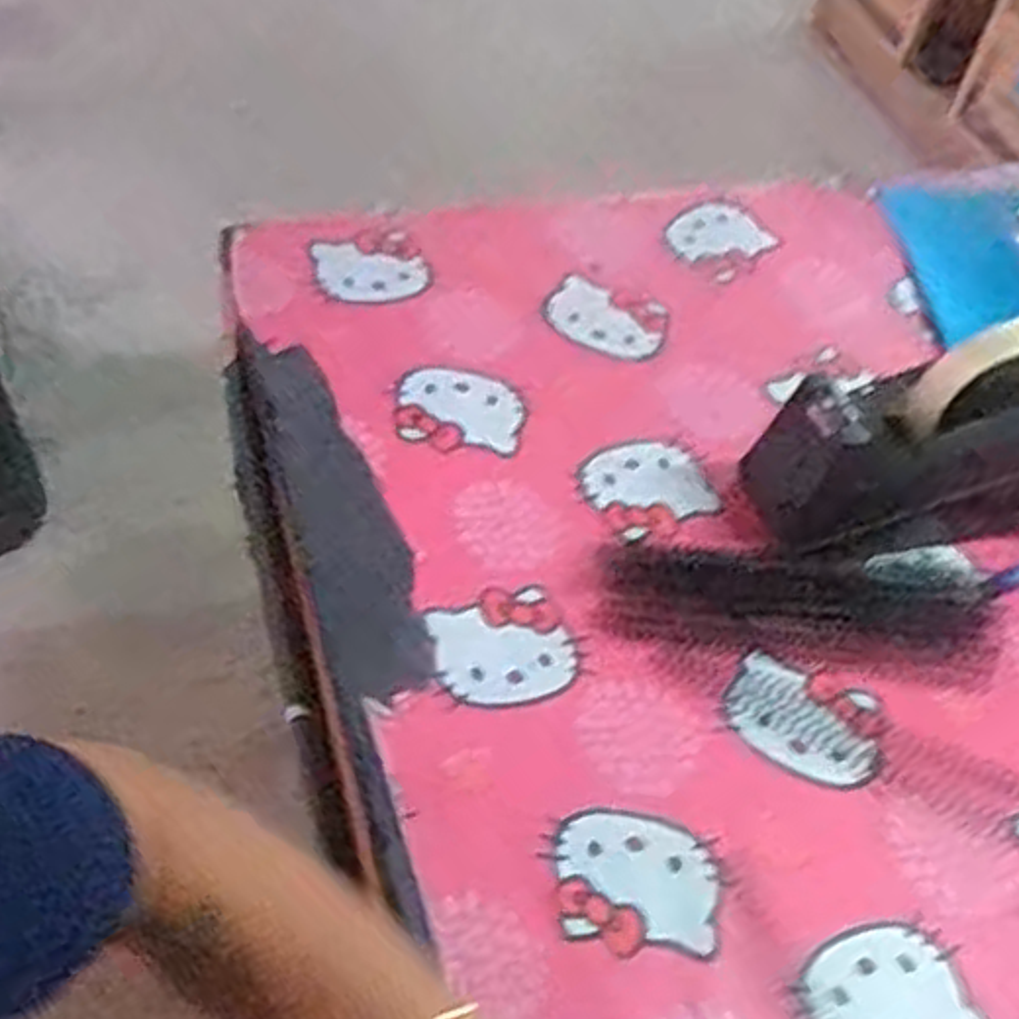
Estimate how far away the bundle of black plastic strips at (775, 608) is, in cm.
65.5
